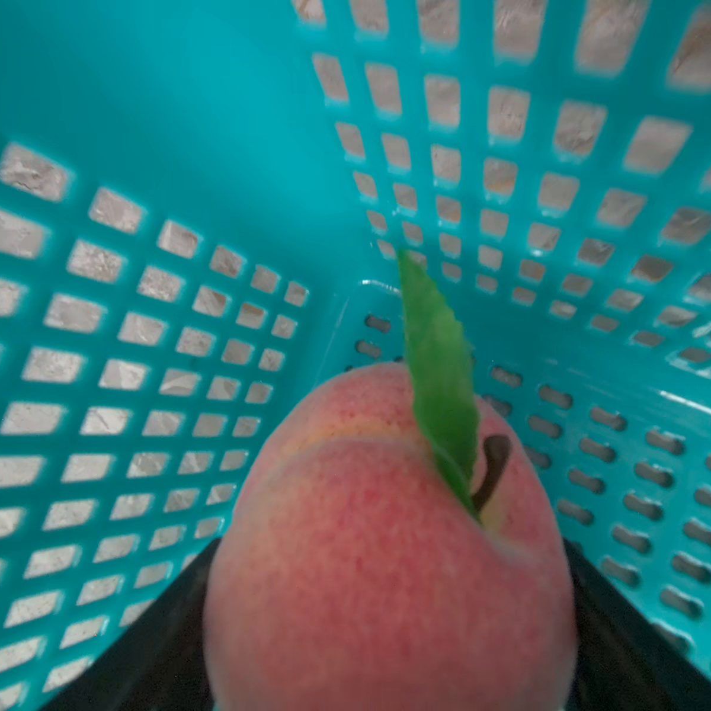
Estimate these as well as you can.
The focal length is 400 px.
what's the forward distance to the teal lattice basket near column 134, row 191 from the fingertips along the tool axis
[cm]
2 cm along the approach axis.
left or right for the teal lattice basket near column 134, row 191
Going by the photo, left.
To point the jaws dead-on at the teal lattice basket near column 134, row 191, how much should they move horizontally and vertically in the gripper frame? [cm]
It's 5 cm to the left and 8 cm up.
